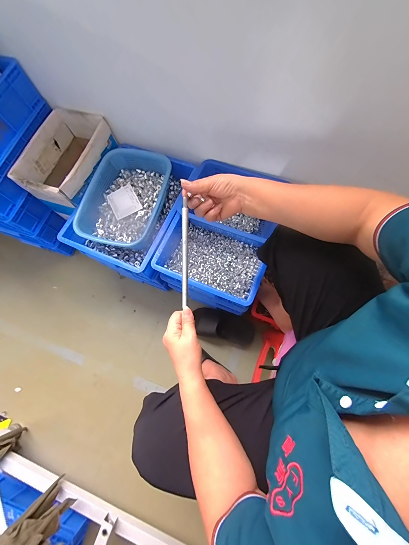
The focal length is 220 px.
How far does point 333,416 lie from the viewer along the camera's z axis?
0.595 ft

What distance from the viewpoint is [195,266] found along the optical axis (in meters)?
0.708

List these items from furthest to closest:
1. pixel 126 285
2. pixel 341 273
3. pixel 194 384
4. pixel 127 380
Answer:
1. pixel 126 285
2. pixel 127 380
3. pixel 341 273
4. pixel 194 384

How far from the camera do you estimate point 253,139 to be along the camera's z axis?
649 mm

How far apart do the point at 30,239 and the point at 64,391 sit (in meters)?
0.610

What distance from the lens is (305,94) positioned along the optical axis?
0.490 m

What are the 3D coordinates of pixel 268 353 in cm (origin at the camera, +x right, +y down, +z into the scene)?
(21.2, 27.1, 71.7)

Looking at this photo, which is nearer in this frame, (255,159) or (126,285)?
(255,159)

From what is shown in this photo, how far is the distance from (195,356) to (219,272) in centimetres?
34.8

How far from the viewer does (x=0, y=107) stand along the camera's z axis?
24.18 inches

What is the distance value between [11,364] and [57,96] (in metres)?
1.006

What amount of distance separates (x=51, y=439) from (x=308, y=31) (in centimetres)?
130.8

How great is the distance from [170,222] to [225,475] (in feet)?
1.898

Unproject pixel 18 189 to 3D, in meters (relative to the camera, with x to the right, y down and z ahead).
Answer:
(-0.611, -0.271, 0.708)

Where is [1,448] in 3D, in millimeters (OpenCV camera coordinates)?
(-616, 535, 655)

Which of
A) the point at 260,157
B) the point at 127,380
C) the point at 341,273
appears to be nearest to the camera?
the point at 341,273

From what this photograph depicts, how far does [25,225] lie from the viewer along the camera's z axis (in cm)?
76.6

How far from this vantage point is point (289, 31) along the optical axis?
1.314 ft

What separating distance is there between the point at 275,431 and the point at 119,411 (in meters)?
0.719

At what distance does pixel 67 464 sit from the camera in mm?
728

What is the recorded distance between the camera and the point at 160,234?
25.92 inches

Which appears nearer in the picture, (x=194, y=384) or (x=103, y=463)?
(x=194, y=384)

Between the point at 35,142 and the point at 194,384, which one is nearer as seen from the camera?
the point at 194,384
